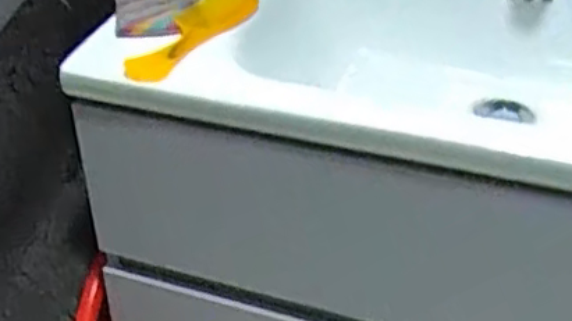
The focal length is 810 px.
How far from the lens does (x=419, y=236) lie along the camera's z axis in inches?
29.69

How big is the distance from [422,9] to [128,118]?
1.171 ft

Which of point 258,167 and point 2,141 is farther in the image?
point 2,141

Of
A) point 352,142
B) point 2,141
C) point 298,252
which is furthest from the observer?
point 2,141

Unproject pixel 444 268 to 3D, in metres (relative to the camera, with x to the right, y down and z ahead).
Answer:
(0.144, 0.099, 0.768)

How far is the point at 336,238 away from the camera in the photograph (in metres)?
0.805

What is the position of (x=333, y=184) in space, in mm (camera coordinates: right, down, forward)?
(42, 21, 745)

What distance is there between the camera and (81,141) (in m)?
0.824

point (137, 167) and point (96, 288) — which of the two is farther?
point (96, 288)

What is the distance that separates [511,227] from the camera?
0.697 metres

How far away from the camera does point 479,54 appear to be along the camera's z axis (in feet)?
2.994

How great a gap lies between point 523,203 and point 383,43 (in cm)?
31.0

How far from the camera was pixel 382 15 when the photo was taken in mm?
920

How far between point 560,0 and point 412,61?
16.1cm

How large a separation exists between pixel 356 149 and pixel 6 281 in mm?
476

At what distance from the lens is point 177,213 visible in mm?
872

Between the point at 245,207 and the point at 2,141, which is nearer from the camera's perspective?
the point at 245,207

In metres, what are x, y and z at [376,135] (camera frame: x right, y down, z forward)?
(0.072, -0.020, 0.669)

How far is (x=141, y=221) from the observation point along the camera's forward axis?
0.894 meters

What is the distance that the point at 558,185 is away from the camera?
2.124 ft

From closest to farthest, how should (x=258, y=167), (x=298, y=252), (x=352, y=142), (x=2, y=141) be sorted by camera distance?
1. (x=352, y=142)
2. (x=258, y=167)
3. (x=298, y=252)
4. (x=2, y=141)

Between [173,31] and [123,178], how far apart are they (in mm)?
173

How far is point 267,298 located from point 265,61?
25.7cm
